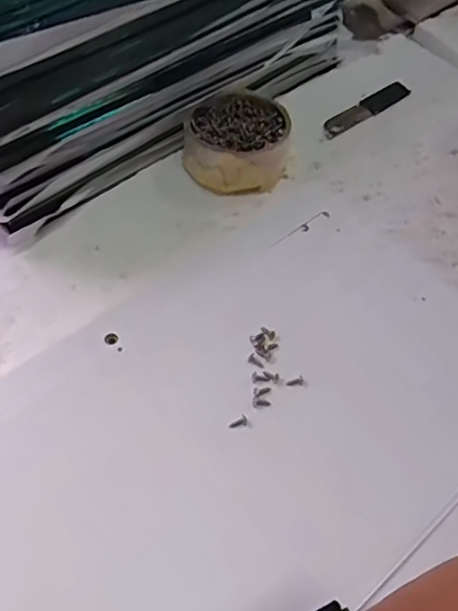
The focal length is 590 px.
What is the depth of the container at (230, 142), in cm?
48.4
